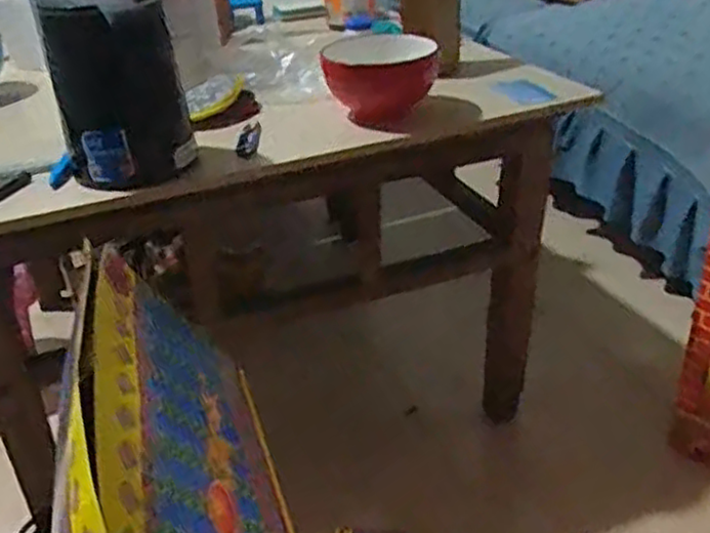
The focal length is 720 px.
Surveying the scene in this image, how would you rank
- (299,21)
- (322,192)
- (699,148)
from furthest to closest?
(299,21) → (699,148) → (322,192)

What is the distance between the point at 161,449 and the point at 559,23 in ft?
4.960

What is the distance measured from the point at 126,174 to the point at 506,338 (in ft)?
2.008

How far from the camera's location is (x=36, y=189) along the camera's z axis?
2.389ft

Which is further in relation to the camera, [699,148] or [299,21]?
[299,21]

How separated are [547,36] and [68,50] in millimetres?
1185

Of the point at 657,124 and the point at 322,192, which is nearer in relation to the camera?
the point at 322,192

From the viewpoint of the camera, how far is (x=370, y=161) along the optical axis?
836 mm

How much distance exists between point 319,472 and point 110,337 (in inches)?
27.28

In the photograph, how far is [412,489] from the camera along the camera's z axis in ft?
3.485

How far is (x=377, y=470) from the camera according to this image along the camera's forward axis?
3.450 feet

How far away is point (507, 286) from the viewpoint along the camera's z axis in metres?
1.030

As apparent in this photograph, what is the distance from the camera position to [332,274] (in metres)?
0.906

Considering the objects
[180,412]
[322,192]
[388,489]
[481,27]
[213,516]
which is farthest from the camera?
[481,27]

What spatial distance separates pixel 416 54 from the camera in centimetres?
79.2

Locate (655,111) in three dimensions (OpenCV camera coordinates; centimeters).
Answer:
(53.1, -27.5, 126.8)

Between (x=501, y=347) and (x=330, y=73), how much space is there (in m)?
0.507

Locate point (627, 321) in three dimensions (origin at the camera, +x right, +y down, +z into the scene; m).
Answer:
(0.504, 0.101, 1.324)

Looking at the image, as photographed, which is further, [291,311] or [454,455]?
[454,455]

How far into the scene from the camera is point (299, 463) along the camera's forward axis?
983 millimetres

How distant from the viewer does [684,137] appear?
1.225m

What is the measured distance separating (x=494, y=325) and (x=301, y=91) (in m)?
0.445

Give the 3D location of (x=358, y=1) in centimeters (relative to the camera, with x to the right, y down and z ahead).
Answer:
(0.5, -43.6, 117.9)
